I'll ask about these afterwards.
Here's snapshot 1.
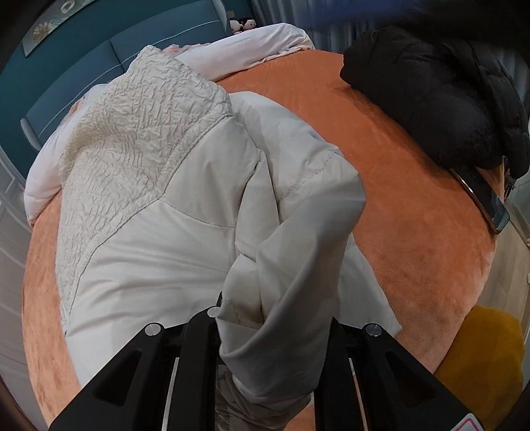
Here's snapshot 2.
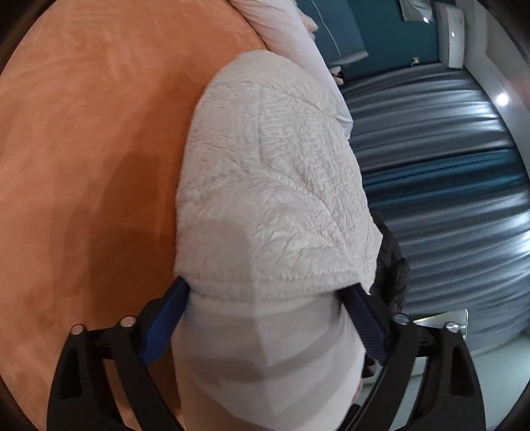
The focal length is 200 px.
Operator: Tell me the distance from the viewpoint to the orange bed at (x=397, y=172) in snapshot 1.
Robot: Around 0.231 m.
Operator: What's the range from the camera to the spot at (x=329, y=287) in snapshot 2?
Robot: Around 0.093 m.
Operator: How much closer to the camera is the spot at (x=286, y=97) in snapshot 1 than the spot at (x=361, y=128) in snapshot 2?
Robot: 1.117 m.
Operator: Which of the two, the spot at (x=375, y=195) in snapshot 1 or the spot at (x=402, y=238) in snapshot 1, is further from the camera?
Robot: The spot at (x=375, y=195) in snapshot 1.
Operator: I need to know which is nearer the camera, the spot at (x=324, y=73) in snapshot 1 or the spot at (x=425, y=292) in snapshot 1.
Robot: The spot at (x=425, y=292) in snapshot 1.
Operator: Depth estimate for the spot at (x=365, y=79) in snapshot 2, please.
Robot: Around 1.600 m.
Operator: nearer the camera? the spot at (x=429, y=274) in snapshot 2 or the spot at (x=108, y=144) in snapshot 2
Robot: The spot at (x=108, y=144) in snapshot 2.
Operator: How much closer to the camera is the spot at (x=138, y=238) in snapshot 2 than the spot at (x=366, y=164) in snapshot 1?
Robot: 0.117 m.
